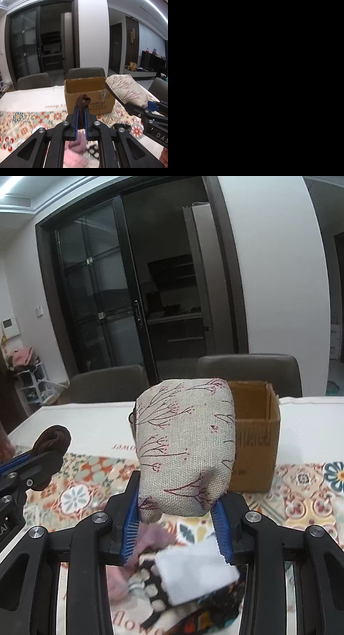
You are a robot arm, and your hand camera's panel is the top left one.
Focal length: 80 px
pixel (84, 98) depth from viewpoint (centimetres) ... 11.9
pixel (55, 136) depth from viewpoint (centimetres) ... 5.7
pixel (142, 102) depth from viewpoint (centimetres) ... 10.8
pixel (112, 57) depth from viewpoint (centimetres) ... 345.2
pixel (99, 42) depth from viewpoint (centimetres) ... 132.1
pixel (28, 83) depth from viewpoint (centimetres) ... 63.0
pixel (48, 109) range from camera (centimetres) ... 41.8
